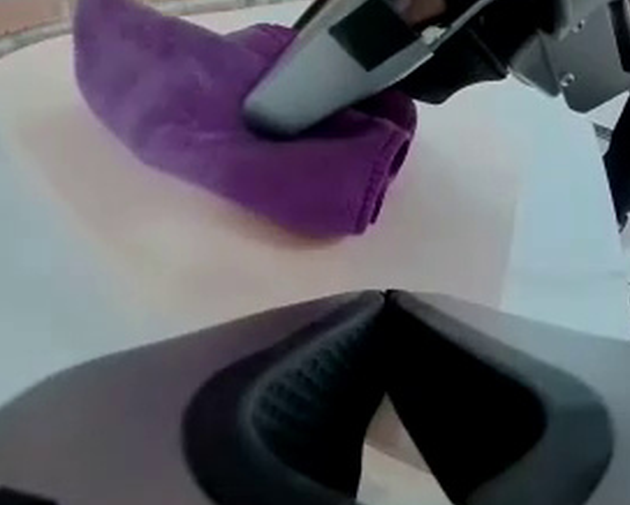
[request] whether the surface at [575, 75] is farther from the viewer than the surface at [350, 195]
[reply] No.
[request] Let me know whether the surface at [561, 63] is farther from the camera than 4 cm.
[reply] Yes.
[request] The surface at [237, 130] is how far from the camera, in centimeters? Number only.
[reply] 13.8
